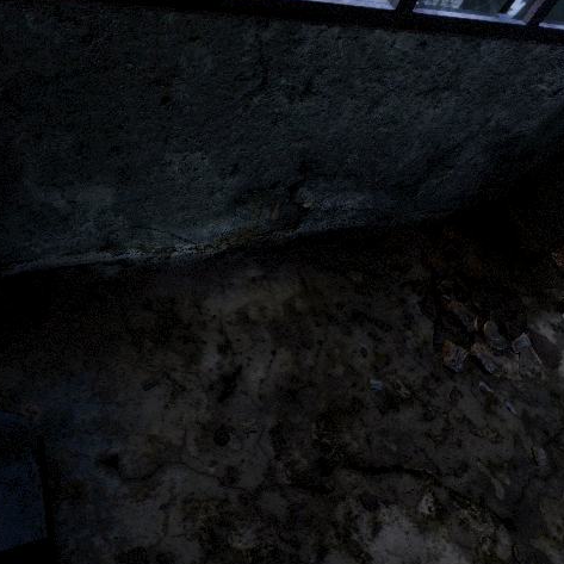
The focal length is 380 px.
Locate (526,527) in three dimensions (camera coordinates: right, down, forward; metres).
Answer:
(2.47, 2.50, 3.86)

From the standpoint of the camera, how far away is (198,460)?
333 cm

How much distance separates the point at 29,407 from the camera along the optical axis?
10.4ft

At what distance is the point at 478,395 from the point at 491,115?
3056 millimetres

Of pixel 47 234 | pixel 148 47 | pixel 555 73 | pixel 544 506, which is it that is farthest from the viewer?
pixel 544 506

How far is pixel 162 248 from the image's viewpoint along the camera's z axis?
3839mm

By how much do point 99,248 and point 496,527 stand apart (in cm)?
471

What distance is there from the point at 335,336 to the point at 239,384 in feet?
4.15

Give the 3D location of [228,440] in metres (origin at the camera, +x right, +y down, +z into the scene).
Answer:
(-0.50, 1.47, 3.46)

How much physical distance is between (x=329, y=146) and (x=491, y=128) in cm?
195

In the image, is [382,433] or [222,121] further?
[382,433]

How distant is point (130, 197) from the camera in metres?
3.09

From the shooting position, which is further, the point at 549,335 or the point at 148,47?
the point at 549,335

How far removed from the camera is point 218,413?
358cm

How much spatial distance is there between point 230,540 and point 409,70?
404 centimetres

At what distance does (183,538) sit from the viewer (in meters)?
3.01

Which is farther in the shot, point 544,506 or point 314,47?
point 544,506

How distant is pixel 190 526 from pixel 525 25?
15.9 ft

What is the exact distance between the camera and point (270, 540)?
317 centimetres

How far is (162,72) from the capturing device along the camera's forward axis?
232 cm

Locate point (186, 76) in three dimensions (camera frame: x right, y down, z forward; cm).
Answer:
(-60, -127, 241)

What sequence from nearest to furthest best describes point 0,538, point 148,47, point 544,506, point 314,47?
point 0,538, point 148,47, point 314,47, point 544,506

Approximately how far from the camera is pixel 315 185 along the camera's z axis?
12.7 feet
